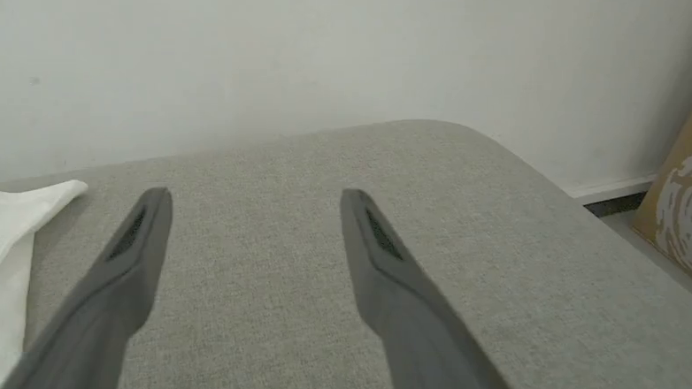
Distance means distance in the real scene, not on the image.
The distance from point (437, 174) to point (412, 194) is 4.0 cm.
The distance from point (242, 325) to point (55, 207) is 17.5 cm.
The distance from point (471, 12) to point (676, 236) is 51.2 cm.
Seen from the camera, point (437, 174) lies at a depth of 38.8 cm.
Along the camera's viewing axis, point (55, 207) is 28.8 cm out.
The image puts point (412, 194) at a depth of 36.0 cm.
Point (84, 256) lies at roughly 27.3 cm from the camera.
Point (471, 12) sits 58.9 cm from the camera.
